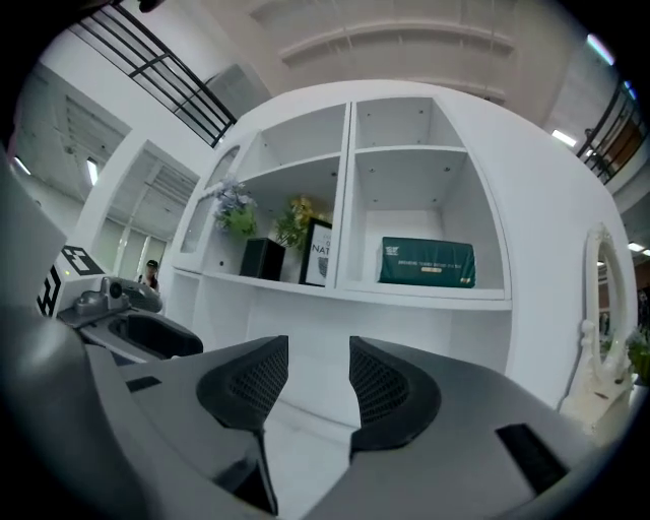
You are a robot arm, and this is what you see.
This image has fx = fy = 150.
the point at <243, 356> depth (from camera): 62 mm
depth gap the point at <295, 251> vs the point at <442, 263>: 365 mm
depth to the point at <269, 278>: 425 mm
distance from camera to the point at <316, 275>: 422 mm
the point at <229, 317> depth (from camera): 480 mm
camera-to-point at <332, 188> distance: 454 mm
